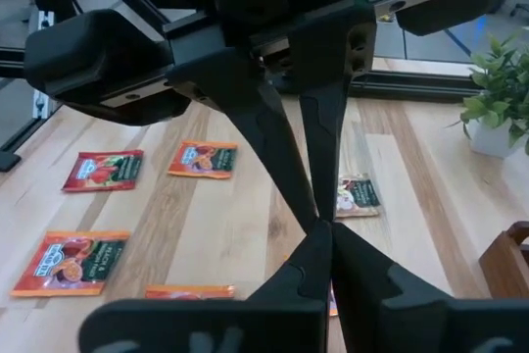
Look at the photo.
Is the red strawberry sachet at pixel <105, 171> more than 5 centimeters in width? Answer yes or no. Yes
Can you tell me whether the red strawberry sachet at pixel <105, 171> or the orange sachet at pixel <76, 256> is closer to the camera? The orange sachet
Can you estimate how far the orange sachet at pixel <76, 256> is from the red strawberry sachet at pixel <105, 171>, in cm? 12.1 centimeters
